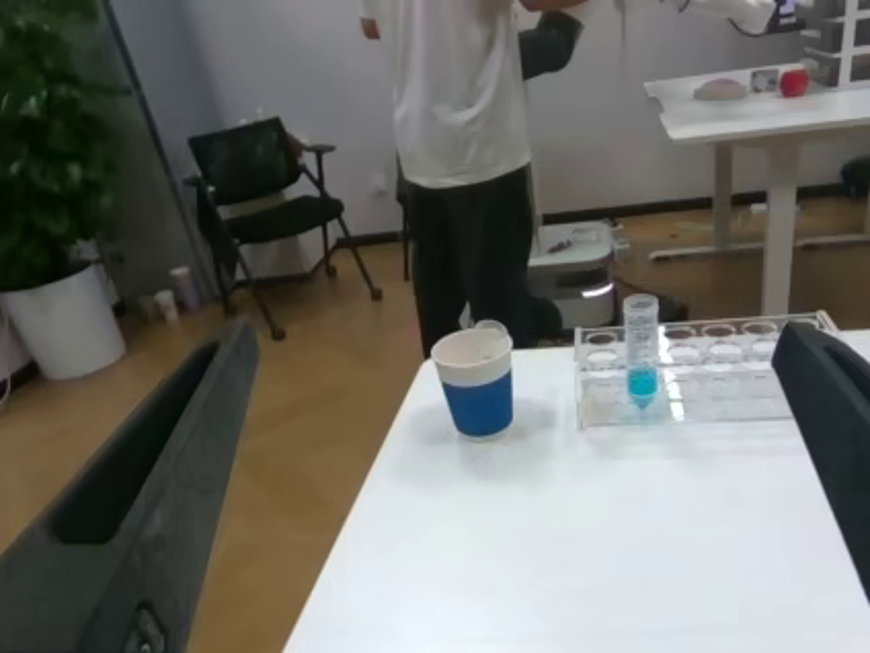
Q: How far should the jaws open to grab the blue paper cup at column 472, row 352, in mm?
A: 64 mm
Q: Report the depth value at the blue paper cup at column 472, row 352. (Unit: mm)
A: 651 mm
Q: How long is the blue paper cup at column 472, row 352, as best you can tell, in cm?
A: 10.5 cm
